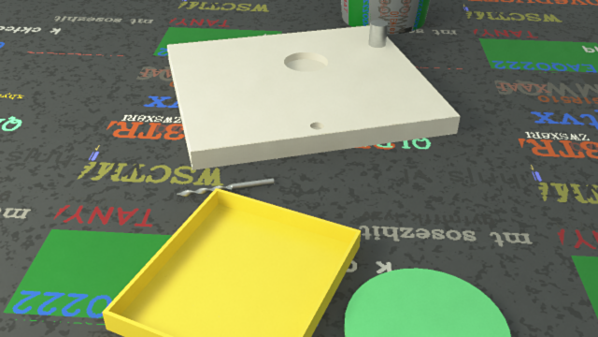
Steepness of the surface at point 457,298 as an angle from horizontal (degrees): 0
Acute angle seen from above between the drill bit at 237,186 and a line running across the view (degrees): 14
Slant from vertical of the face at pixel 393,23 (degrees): 6
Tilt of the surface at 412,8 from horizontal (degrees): 85
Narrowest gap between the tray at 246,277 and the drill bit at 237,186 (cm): 1
